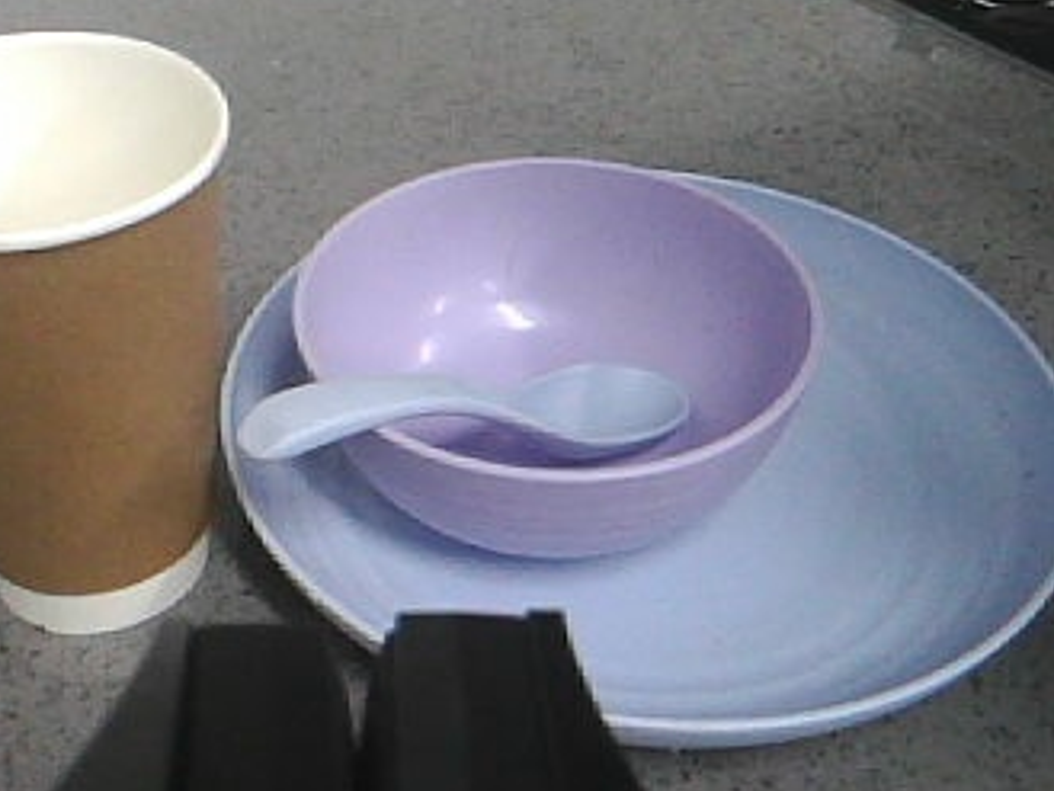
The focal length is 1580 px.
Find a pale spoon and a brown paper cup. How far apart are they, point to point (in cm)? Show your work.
Pale spoon: pixel (462, 398), depth: about 38.9 cm
Brown paper cup: pixel (46, 334), depth: about 33.5 cm
Offset in the image plane: about 9.3 cm
Depth offset = 38.9 - 33.5 = 5.4 cm
Distance = sqrt(offset in the image plane^2 + depth offset^2) = sqrt(9.3^2 + 5.4^2) = 10.8 cm
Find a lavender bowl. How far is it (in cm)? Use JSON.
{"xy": [555, 350], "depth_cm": 47.2}
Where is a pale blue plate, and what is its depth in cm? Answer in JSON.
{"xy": [905, 539], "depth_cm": 41.6}
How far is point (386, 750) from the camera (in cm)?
9.8
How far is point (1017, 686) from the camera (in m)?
0.392
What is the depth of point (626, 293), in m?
0.463
